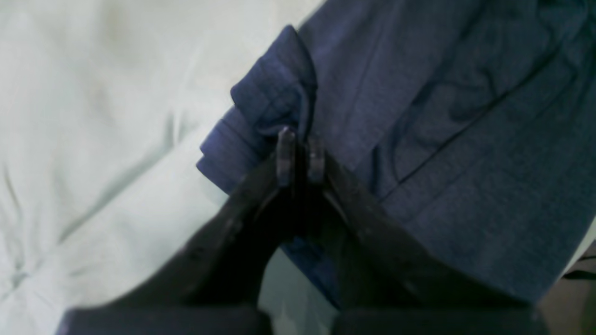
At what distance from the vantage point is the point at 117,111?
0.535 feet

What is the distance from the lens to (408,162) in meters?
0.15

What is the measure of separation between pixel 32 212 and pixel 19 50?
11.2 centimetres

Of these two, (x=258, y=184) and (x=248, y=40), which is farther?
(x=248, y=40)

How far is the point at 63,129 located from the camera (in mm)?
165

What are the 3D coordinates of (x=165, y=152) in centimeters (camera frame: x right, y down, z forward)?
(-8.7, -1.1, 16.0)

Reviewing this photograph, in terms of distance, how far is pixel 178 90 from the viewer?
0.16 metres

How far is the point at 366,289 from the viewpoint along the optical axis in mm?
67

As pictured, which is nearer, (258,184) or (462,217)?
(258,184)

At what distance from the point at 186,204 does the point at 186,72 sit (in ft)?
0.28

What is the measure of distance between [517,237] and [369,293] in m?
0.13

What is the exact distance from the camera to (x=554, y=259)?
143mm

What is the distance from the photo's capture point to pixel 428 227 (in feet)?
0.47

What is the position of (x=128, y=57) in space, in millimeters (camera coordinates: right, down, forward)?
(-115, -74, 164)

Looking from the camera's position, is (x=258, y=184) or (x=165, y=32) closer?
(x=258, y=184)

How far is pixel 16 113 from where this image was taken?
16.7 cm

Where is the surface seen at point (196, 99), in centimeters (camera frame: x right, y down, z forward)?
(-6.7, -4.5, 16.0)

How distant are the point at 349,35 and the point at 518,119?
0.364ft

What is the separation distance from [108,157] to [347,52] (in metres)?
0.16

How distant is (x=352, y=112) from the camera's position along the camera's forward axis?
144 millimetres

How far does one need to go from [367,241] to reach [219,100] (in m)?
0.13
